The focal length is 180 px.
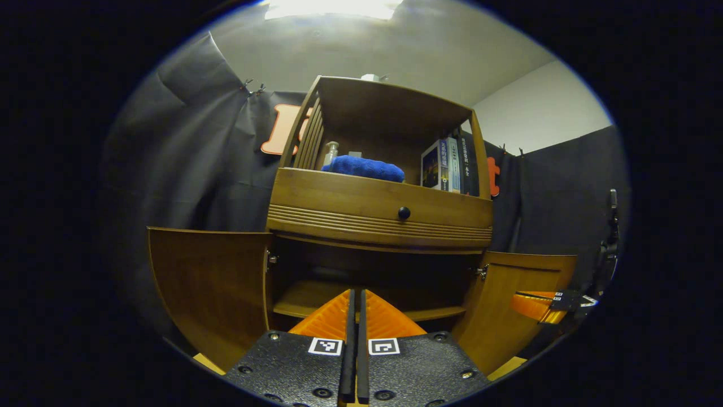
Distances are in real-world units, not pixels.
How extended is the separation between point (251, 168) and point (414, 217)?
630 millimetres

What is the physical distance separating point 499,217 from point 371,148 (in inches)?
29.95

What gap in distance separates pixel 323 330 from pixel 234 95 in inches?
39.67

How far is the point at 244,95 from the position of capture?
0.57 metres

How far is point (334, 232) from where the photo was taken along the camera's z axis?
29.3 centimetres

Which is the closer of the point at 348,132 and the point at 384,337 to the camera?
the point at 384,337

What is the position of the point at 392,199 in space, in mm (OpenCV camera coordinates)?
(53, -12, 305)

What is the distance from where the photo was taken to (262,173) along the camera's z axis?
0.62 m

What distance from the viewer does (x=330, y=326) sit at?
0.274 feet

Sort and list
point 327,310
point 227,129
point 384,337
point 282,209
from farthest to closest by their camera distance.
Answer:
point 227,129, point 282,209, point 327,310, point 384,337

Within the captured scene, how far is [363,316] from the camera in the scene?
93 mm

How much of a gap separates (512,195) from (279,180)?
1084 millimetres

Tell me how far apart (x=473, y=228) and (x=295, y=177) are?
357mm

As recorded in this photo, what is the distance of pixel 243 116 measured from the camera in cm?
58.8

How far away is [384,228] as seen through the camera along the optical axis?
29.8 cm

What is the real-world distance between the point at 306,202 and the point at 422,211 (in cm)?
20.2

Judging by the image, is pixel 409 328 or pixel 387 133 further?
pixel 387 133

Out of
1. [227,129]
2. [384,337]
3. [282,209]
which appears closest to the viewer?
[384,337]

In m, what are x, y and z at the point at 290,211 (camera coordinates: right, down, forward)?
(-0.124, 0.013, 0.297)

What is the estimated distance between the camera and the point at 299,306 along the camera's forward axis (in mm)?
340

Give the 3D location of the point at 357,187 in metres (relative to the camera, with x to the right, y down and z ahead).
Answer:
(-0.007, -0.033, 0.304)

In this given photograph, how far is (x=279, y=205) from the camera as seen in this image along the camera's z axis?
0.979 ft

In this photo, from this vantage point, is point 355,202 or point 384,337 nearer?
point 384,337
